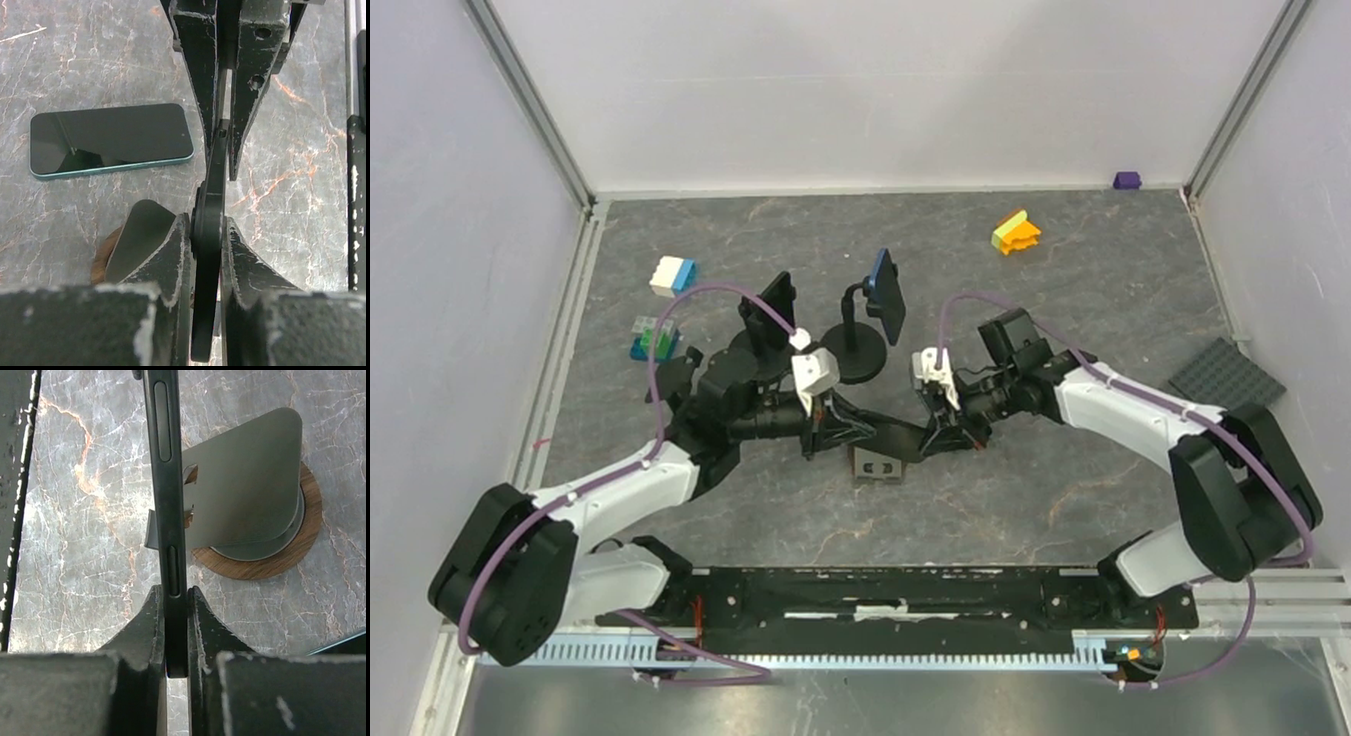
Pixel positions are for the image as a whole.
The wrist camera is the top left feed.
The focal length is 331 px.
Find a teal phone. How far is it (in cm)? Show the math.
Pixel: (109, 138)
Opposite edges: (30, 148), (189, 130)
Span in the image = √((189 - 30)² + (148 - 130)²) = 160 px
True span ≈ 14.5 cm
Depth = focal length · true span / span in the image = 331 · 14.5 / 160 = 30.0 cm
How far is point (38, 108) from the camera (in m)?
0.320
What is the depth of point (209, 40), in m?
0.157
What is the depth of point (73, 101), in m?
0.331
